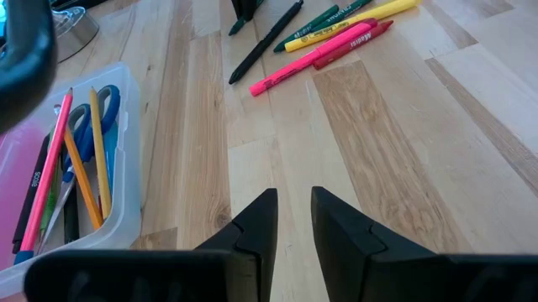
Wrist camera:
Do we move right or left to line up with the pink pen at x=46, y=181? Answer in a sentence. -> To reach the pink pen at x=46, y=181, the hand has to go left.
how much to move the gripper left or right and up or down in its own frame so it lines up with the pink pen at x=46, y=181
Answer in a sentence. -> In the gripper's frame, pointing the fingers straight at the pink pen at x=46, y=181 calls for a shift of 21.0 cm to the left and 5.0 cm down.
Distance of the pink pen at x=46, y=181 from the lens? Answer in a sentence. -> The distance between the lens and the pink pen at x=46, y=181 is 23.9 cm.
